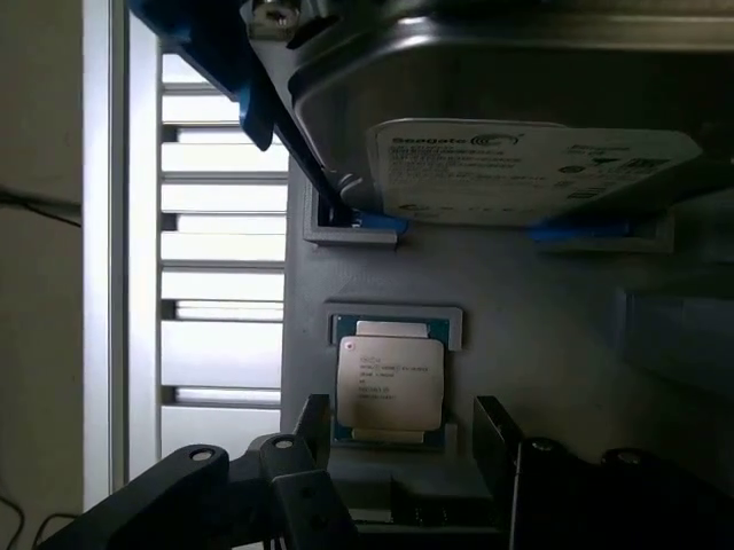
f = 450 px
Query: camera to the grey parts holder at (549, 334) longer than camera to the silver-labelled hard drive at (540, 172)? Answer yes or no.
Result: Yes
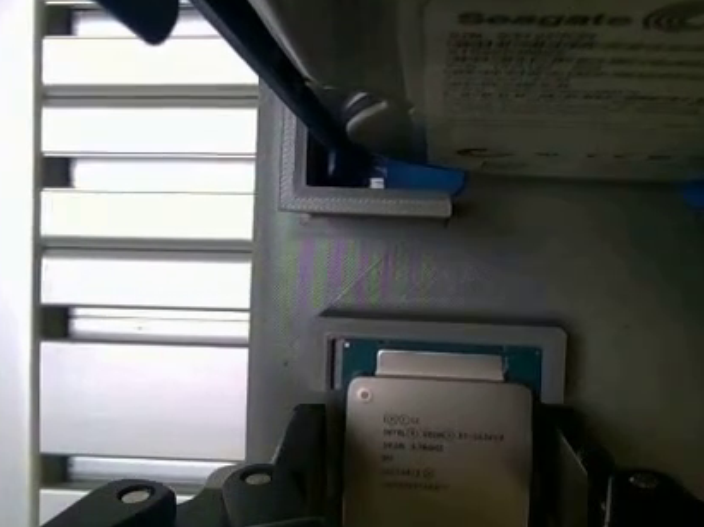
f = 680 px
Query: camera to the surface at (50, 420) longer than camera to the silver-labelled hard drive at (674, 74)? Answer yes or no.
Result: Yes
